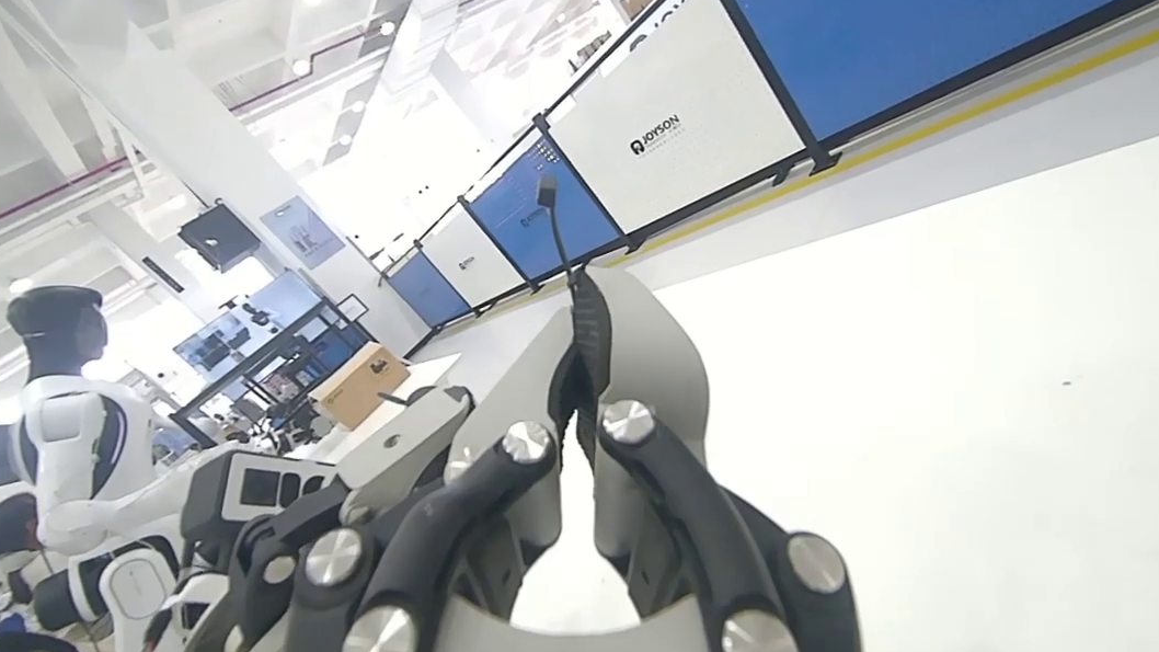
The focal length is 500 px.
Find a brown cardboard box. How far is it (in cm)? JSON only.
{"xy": [347, 397], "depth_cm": 156.9}
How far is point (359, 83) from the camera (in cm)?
670.2
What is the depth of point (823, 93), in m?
2.059
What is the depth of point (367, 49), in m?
6.614
